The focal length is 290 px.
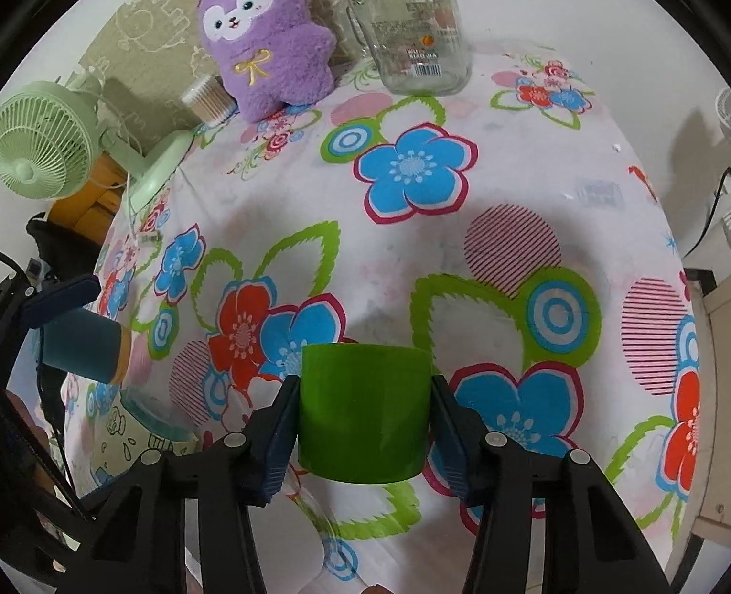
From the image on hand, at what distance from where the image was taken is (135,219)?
1.076 feet

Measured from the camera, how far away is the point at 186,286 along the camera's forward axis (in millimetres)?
214

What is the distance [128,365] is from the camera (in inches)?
8.44

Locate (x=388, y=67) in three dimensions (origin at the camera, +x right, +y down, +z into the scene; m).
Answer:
(0.020, -0.194, 0.192)

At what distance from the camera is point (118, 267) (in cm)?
29.6

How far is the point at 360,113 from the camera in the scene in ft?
0.729

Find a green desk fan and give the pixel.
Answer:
(41, 144)

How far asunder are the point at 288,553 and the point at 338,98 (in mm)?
363

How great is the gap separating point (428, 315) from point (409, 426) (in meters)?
0.065

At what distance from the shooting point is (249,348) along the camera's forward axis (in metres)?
0.168

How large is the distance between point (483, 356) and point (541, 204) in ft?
0.309

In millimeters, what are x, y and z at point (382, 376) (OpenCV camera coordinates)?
(5, 24, 88)

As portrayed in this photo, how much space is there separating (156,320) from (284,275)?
144 mm

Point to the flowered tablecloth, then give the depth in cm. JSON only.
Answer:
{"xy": [414, 249], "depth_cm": 15.6}

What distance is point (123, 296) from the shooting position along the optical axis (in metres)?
0.259

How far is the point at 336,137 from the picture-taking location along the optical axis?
21.8 centimetres

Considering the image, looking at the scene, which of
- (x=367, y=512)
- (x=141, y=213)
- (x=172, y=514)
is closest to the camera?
(x=172, y=514)

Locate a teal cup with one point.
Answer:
[81, 345]

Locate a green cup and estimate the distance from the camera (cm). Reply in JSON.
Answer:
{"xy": [363, 412], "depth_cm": 8.5}

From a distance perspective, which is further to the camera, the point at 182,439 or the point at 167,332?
the point at 167,332

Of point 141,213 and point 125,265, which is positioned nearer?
point 125,265
